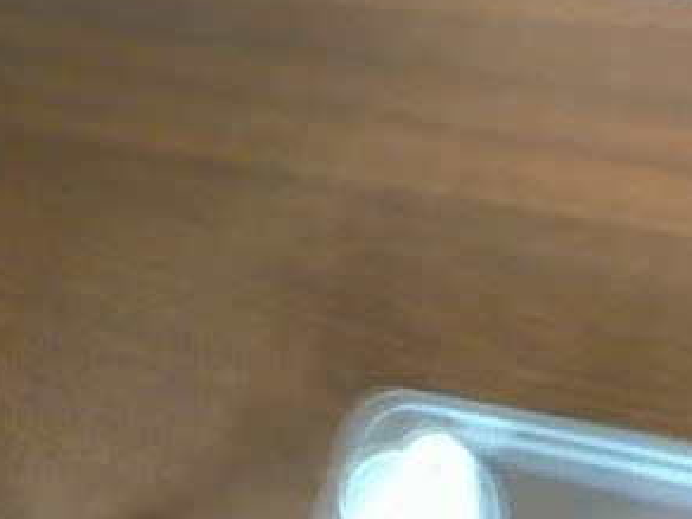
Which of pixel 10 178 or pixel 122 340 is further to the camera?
pixel 10 178

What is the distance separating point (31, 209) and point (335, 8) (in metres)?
0.231

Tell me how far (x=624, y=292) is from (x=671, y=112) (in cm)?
10.6

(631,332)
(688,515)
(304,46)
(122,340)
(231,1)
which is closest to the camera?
(688,515)

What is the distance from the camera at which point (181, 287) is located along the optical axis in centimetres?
44.9

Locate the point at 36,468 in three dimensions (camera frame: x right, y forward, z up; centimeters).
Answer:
(-17.0, 42.9, -11.6)

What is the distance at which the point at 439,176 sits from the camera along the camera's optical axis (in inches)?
16.91

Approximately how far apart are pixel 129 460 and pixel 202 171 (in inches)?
6.88

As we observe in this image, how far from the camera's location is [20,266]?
0.488 metres

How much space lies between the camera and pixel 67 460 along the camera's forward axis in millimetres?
426

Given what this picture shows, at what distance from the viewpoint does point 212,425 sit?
1.344 feet

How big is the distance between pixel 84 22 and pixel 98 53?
3.3 centimetres

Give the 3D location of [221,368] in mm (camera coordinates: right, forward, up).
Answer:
(-67, 422, -60)

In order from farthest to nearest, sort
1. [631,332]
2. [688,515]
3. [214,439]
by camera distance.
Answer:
[214,439] > [631,332] > [688,515]

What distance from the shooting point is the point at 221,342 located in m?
0.427

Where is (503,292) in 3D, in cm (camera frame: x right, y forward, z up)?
(8.2, 39.2, -1.7)

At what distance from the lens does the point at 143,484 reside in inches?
16.07

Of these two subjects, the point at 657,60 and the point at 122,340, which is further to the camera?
the point at 122,340

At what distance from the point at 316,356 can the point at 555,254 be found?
0.446 feet

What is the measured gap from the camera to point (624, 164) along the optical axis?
1.313 ft

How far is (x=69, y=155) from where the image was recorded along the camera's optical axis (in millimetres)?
513

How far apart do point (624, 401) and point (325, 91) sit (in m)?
0.252

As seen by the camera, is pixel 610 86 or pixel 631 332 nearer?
pixel 631 332
